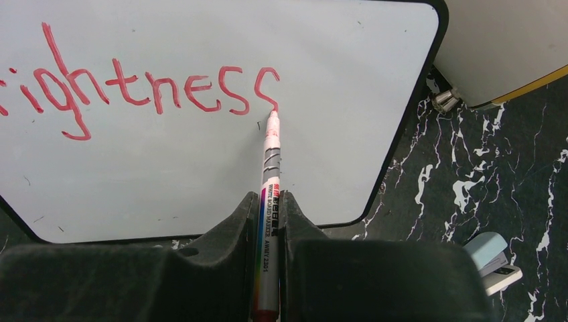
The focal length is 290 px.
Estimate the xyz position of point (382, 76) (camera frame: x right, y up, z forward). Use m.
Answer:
(0.062, 0.055, 0.183)

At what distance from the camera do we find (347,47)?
16.7 cm

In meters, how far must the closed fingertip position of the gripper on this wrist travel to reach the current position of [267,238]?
0.035

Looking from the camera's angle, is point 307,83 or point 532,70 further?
point 532,70

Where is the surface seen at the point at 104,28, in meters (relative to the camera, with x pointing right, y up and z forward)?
(-0.090, 0.068, 0.144)

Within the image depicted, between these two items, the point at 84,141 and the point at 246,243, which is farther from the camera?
the point at 84,141

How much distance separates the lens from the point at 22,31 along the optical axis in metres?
0.140

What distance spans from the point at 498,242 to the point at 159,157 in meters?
0.357

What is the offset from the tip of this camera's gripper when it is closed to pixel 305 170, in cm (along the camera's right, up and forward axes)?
(2.5, 1.2, 8.2)

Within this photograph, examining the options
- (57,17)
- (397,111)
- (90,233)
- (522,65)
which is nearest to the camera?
(57,17)

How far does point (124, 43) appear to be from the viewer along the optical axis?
0.491 ft

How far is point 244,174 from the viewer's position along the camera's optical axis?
22.5cm

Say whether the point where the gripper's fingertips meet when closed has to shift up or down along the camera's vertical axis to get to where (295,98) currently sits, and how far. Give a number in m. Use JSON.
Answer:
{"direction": "up", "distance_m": 0.059}

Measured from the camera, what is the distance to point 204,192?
23.3cm

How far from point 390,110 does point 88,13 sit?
0.184m

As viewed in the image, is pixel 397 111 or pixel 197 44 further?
pixel 397 111

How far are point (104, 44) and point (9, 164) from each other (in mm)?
116

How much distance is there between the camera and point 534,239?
360mm

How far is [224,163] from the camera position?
0.215 metres

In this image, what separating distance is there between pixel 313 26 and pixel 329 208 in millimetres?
164

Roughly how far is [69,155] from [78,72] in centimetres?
6.5

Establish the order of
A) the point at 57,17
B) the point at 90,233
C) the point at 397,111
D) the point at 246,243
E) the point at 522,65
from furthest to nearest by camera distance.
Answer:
the point at 90,233 → the point at 522,65 → the point at 397,111 → the point at 57,17 → the point at 246,243

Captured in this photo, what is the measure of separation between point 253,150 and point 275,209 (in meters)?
0.084

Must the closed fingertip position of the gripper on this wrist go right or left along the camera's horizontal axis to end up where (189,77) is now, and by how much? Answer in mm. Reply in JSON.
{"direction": "left", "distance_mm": 47}

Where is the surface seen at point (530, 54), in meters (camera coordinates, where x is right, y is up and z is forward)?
(0.185, 0.082, 0.216)

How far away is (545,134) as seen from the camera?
39.0cm

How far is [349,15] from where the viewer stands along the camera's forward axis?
0.155 meters
